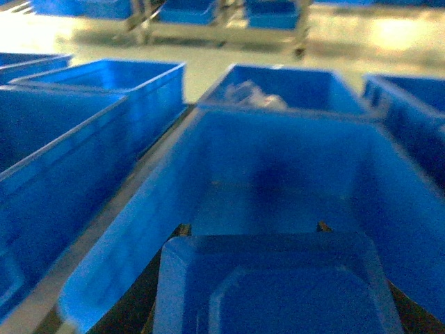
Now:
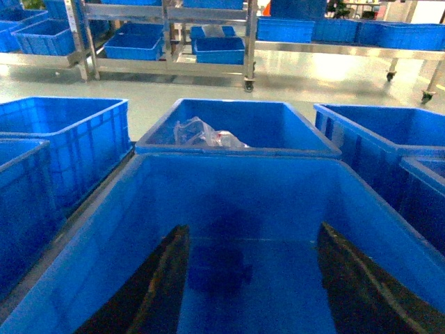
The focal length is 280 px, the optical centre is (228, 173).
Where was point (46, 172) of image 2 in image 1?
[126, 121]
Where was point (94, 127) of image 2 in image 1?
[158, 87]
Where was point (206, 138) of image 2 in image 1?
[256, 100]
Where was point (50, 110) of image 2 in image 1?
[119, 72]
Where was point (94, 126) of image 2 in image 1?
[158, 86]
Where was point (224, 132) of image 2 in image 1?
[273, 96]
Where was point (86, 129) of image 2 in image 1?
[152, 88]
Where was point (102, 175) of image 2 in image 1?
[162, 129]
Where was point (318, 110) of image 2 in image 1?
[369, 80]
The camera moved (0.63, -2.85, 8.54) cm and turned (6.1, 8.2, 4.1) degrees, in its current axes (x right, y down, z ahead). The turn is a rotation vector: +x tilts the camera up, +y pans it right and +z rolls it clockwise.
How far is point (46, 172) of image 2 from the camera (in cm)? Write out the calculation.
Match in image 1: (126, 121)
Lens distortion: small
Corrected for the turn = (126, 121) rotated by (-6.1, -8.2, -4.1) degrees = (77, 158)
Parallax in x = 77 - 46 = 31 px
Pixels from centre = 77 - 228 = -151 px
Depth = (focal length * move right - pixels from centre * move ahead) / parallax = (280 * 0.63 - (-151) * 8.54) / 31 = (176.4 - (-1289.54)) / 31 = 1465.94 / 31 = 47.3 cm
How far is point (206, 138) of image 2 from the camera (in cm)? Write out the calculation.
Match in image 1: (256, 100)
Lens distortion: small
Corrected for the turn = (256, 100) rotated by (-6.1, -8.2, -4.1) degrees = (212, 131)
Parallax in y = 131 - 138 = -7 px, too small to triangulate
Estimated depth: about 67.5 cm
